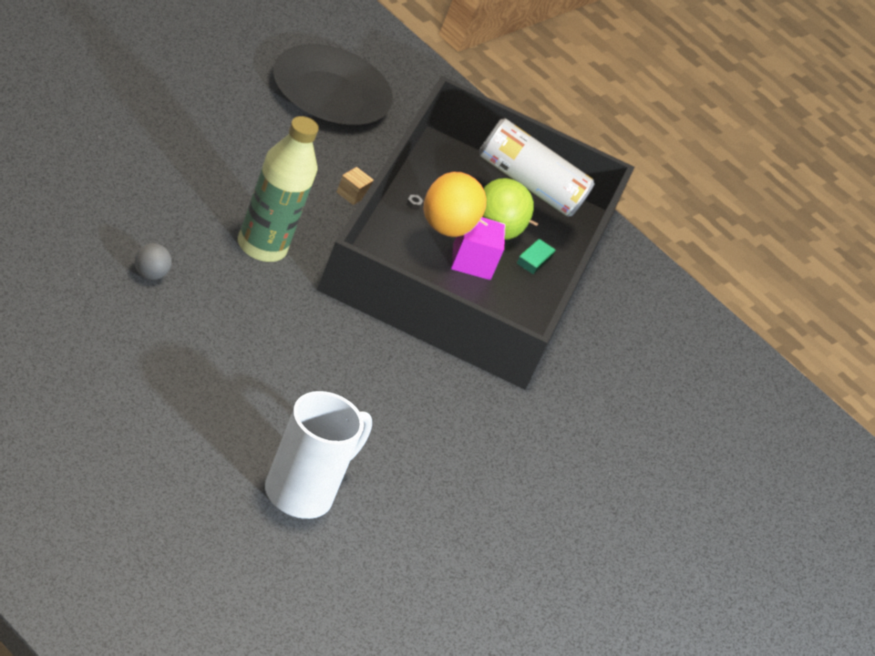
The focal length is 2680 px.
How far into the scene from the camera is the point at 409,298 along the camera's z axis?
9.780 ft

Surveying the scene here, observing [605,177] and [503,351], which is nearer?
[503,351]

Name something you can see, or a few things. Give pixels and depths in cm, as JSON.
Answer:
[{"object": "bottle", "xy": [280, 193], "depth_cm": 296.1}, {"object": "plate", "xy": [333, 84], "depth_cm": 330.2}]

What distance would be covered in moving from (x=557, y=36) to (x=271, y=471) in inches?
91.53

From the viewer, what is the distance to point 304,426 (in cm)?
275.6

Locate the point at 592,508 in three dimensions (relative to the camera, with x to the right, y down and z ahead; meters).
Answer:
(0.168, 0.195, 2.896)

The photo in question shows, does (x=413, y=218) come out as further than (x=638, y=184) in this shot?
No

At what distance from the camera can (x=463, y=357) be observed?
3005 millimetres

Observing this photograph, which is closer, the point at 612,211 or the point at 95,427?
the point at 95,427

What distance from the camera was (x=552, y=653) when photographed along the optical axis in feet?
8.927

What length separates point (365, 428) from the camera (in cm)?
276.9

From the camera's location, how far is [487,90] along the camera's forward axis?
15.573 ft

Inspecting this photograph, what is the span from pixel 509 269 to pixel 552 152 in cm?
14.9

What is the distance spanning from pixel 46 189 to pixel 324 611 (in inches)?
25.11

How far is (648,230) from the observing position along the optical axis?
4.595m

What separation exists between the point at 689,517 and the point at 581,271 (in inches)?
12.63

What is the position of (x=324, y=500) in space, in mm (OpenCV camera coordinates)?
(-115, 177, 2744)

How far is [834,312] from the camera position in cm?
458.9
